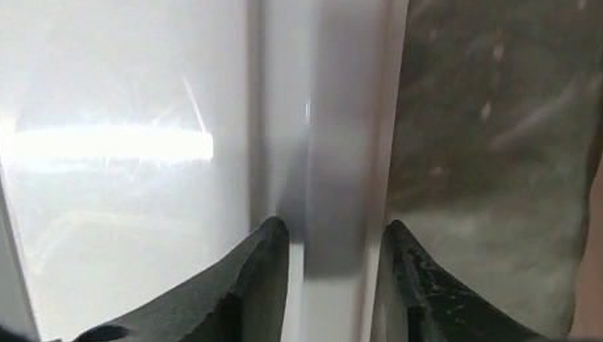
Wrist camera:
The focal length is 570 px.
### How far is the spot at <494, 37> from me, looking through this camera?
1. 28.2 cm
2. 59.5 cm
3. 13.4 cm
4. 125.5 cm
3

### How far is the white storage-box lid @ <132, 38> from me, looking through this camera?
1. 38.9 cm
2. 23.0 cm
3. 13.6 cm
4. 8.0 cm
3

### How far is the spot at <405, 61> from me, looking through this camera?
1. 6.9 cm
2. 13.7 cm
2

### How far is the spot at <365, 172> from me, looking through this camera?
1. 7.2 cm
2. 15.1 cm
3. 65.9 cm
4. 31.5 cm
2

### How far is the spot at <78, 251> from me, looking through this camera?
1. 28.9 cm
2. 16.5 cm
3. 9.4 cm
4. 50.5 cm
2

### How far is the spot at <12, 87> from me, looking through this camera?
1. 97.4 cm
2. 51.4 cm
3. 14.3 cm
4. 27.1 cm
3

